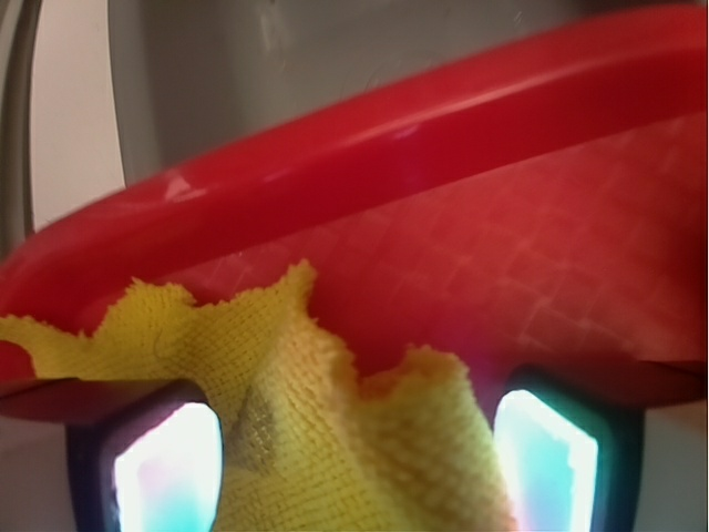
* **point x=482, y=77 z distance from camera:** 70 mm
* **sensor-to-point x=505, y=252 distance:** 82 mm
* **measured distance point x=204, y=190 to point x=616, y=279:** 92 mm
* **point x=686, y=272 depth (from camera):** 73 mm
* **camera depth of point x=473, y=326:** 82 mm
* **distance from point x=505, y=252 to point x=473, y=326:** 18 mm
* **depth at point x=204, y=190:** 79 mm
